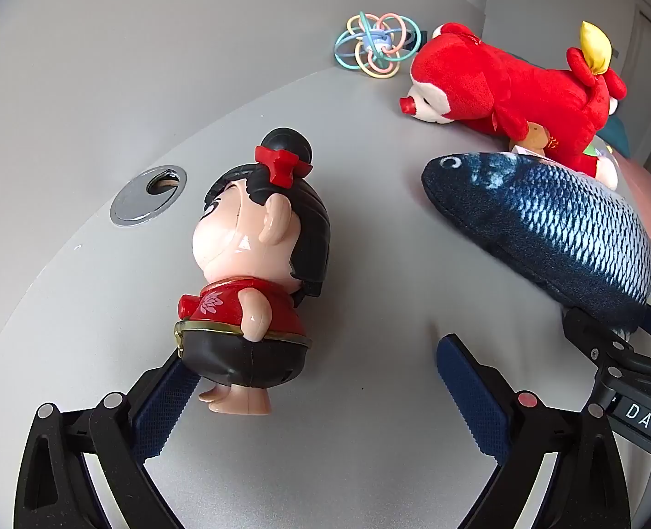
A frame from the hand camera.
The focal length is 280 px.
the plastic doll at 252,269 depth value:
92 mm
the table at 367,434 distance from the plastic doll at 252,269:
79 mm
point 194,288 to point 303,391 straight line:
78 mm
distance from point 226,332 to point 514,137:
244 mm
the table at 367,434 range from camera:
99 mm
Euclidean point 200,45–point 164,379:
264 mm
